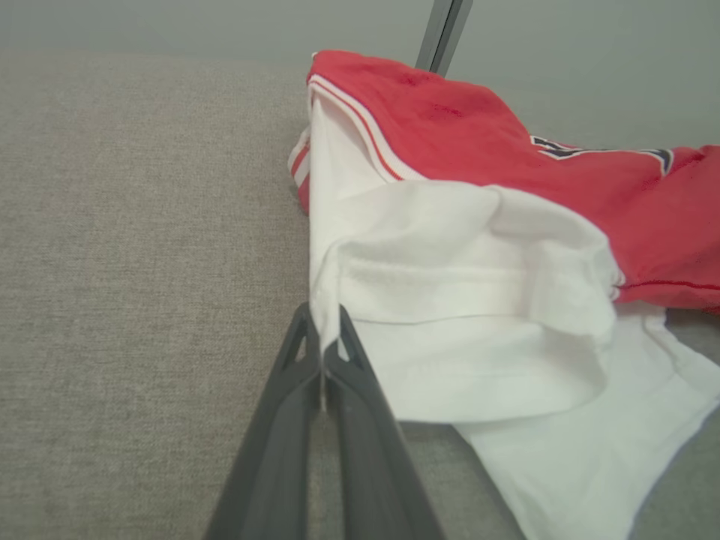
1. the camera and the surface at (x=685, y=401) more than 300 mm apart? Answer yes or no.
no
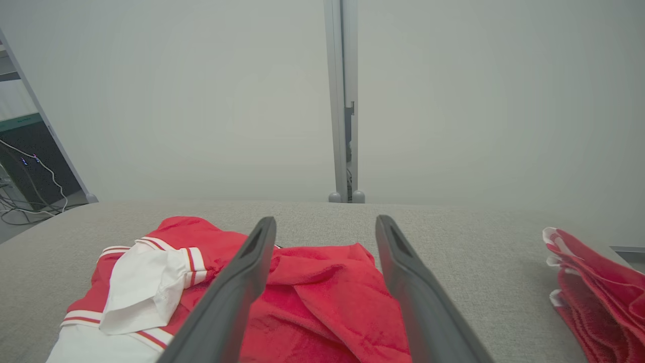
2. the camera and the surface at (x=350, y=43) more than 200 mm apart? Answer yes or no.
yes
